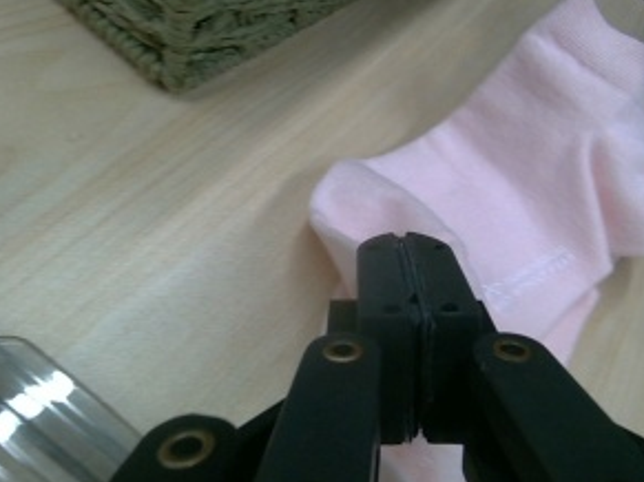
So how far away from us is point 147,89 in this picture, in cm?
14.8

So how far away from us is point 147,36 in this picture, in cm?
13.8

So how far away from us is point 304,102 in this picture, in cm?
16.9

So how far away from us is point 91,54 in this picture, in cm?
14.7

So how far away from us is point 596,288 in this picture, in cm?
17.1

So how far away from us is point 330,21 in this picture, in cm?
19.6

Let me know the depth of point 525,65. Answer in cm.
16.4

